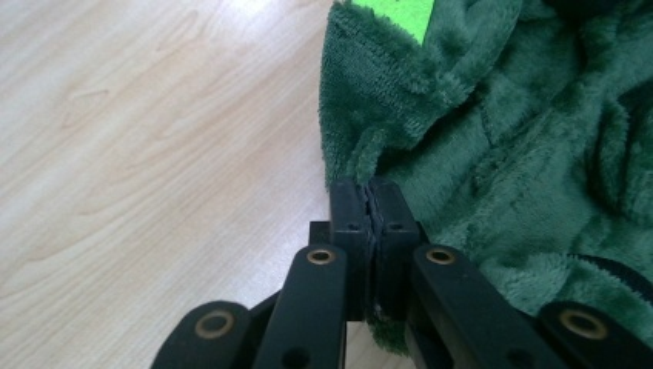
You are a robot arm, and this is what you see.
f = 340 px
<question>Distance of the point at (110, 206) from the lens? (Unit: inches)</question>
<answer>6.6</answer>
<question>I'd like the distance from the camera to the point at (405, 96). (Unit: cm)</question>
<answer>9.8</answer>
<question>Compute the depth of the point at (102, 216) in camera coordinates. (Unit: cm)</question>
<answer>16.7</answer>
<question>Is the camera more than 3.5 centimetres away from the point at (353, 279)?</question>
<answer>Yep.</answer>
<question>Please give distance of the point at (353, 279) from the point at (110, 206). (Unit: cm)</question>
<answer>14.6</answer>
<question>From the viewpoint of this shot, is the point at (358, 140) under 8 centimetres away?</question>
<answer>Nope.</answer>
